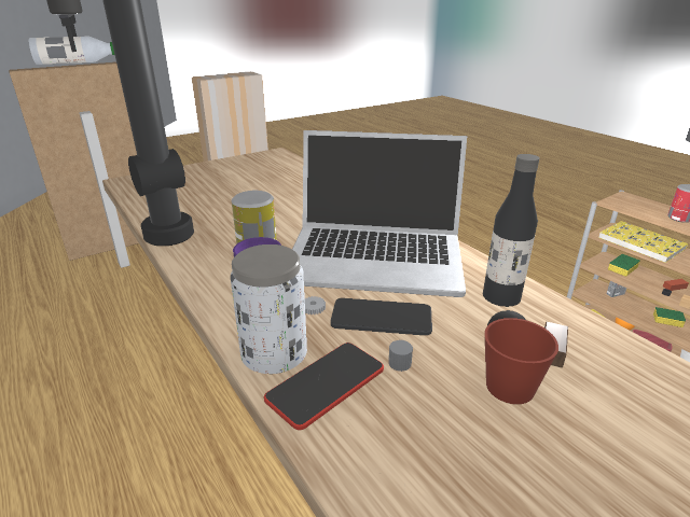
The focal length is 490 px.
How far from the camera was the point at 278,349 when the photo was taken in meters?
0.61

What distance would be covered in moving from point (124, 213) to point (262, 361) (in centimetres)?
63.8

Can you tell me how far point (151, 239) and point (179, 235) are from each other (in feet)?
0.17

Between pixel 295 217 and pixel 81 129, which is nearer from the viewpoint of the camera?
pixel 295 217

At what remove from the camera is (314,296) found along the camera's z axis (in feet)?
2.54

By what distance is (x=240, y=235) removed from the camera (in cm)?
86.9

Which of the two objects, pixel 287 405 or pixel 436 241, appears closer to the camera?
pixel 287 405

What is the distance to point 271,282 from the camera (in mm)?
563

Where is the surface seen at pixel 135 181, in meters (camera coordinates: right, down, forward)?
(-0.387, -0.142, 0.902)

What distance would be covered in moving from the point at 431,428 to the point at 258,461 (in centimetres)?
118.3

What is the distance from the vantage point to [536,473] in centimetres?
50.5

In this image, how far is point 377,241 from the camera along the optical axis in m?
0.93

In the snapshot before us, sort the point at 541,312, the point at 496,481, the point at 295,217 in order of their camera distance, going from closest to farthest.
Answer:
the point at 496,481, the point at 541,312, the point at 295,217

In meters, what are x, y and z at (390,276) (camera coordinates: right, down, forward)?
(0.077, 0.030, 0.820)

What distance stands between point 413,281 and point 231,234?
1.295 ft

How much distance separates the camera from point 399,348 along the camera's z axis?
635mm

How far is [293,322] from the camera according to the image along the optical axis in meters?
0.60
